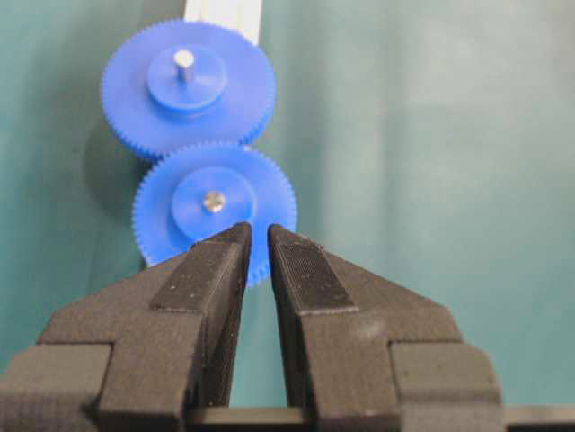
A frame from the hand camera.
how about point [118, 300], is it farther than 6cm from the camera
Yes
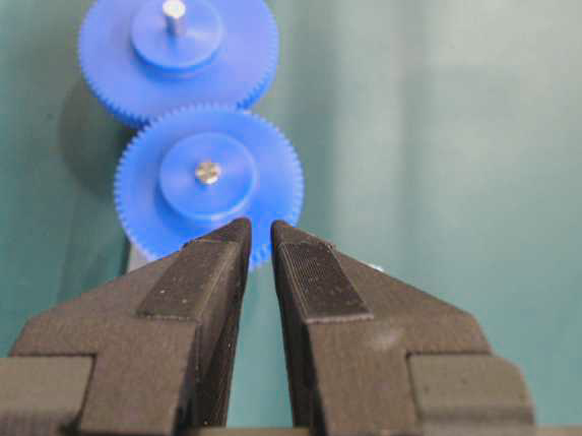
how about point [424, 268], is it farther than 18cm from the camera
Yes
